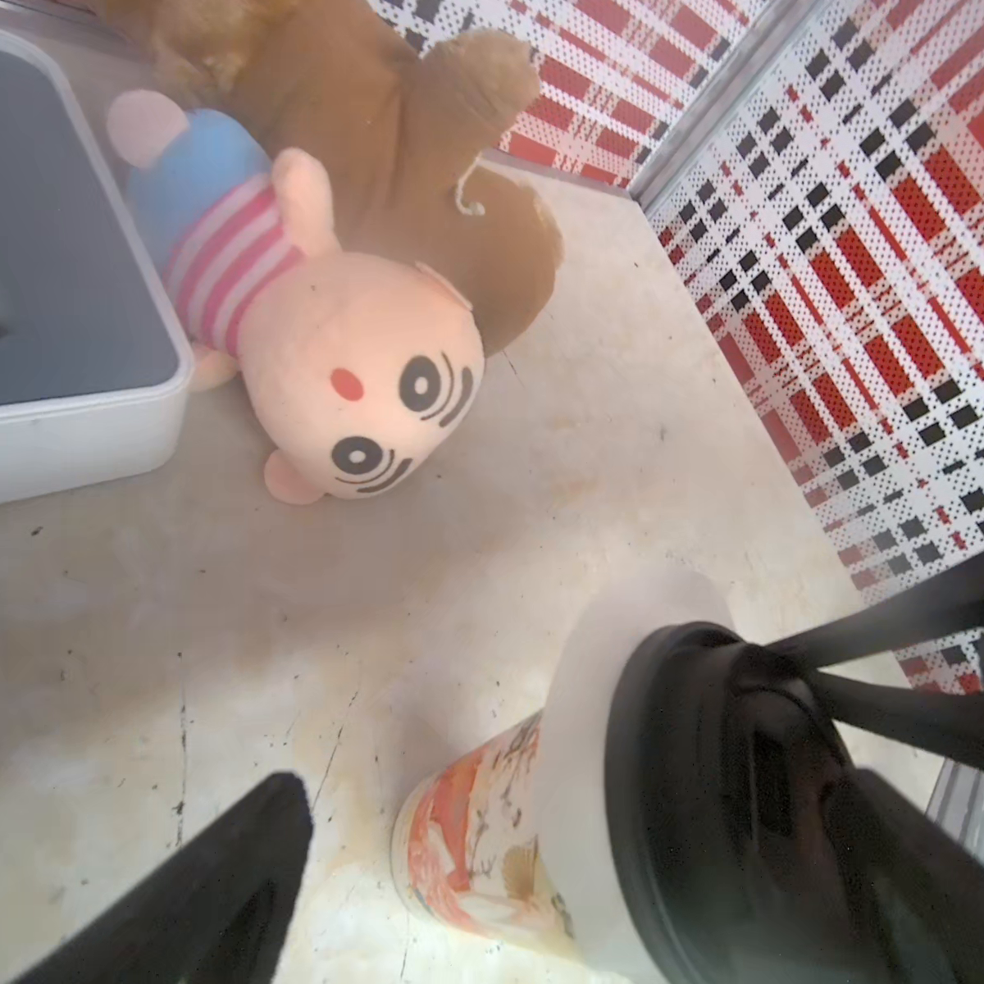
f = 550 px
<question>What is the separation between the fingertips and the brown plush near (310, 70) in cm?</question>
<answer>31.2cm</answer>
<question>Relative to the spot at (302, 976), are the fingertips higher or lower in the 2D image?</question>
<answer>higher</answer>
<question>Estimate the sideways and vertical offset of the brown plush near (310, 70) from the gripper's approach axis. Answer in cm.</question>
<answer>left: 12.2cm, up: 13.5cm</answer>
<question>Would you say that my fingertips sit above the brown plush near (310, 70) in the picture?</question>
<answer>no</answer>
